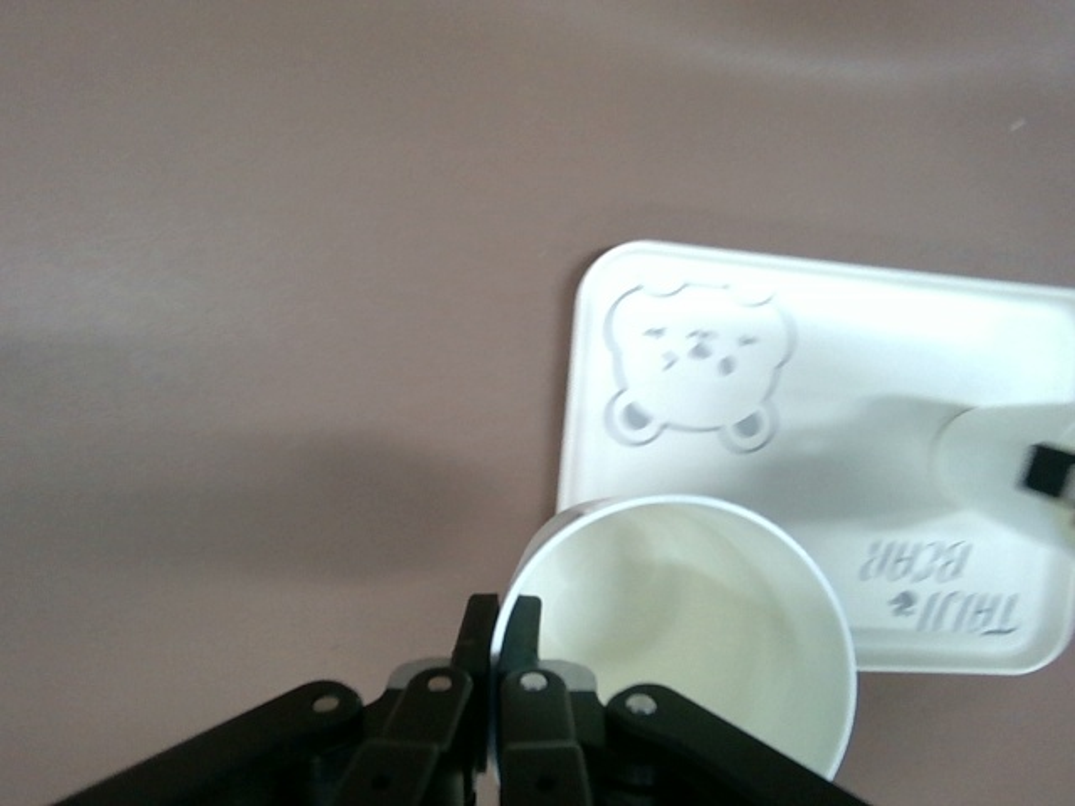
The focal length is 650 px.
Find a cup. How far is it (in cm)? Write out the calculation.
Position in the image: (983, 452)
Edge pixels: (1003, 407), (1003, 524)
Span in the image = 524 − 407 = 117 px
Physical span ≈ 6.0 cm
Distance = focal length × physical span ÷ span in the image = 650 × 6.0 ÷ 117 = 33.3 cm
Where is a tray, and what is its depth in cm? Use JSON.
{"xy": [785, 387], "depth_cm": 35.0}
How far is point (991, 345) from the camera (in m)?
0.36
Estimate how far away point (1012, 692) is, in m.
0.39
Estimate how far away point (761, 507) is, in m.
0.35
